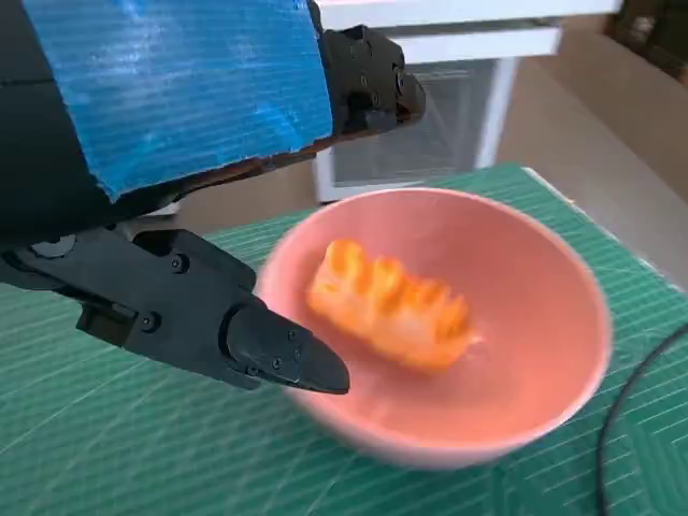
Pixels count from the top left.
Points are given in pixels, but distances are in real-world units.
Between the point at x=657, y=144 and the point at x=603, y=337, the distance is 226 cm.
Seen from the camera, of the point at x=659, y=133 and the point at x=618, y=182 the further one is the point at x=659, y=133.
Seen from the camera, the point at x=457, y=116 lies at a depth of 146 cm.
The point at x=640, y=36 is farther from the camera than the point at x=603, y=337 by 235 cm.
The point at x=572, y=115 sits 217 cm from the camera.
